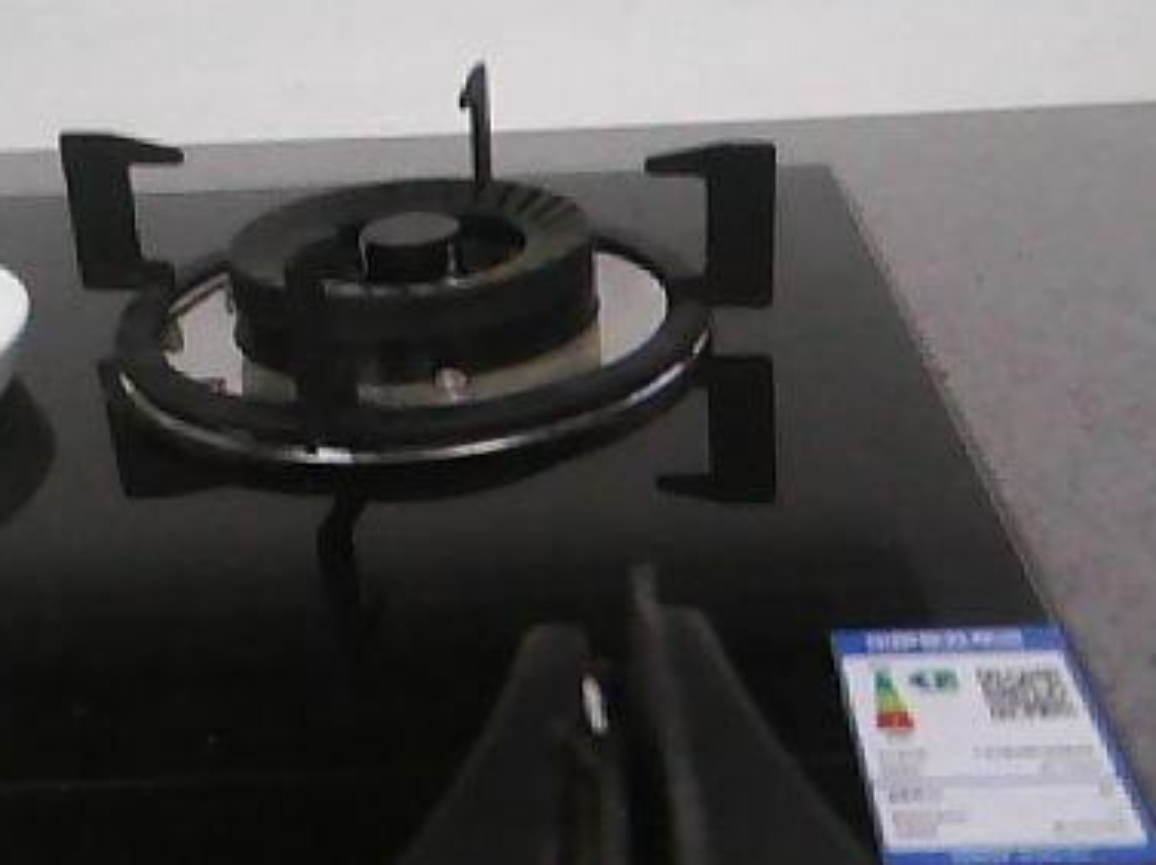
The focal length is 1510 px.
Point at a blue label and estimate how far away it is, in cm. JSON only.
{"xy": [988, 749], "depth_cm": 27.2}
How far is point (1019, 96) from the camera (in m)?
0.724
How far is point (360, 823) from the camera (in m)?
0.262
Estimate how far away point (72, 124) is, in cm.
72.5
